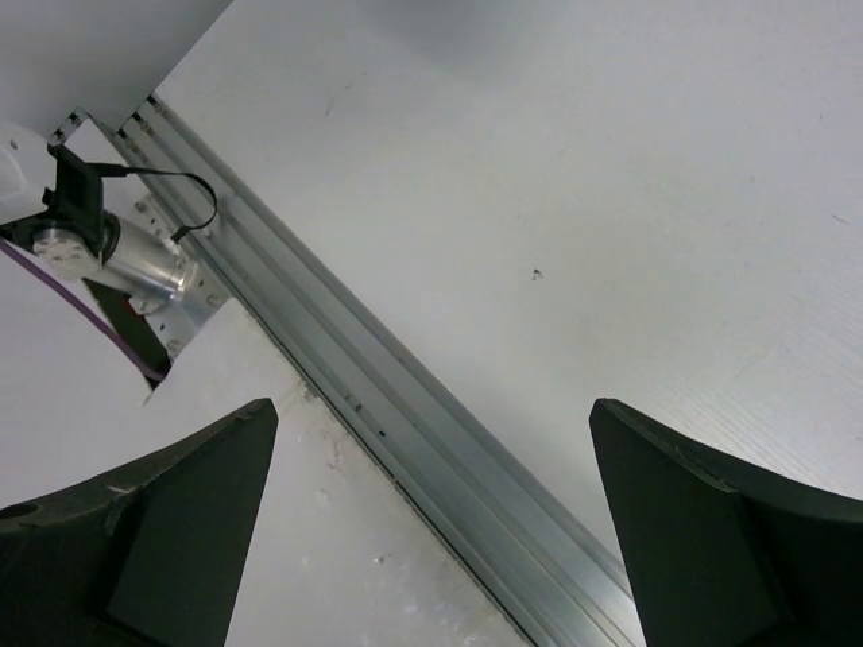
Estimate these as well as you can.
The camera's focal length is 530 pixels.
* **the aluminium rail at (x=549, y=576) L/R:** right
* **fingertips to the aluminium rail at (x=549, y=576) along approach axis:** 30 millimetres
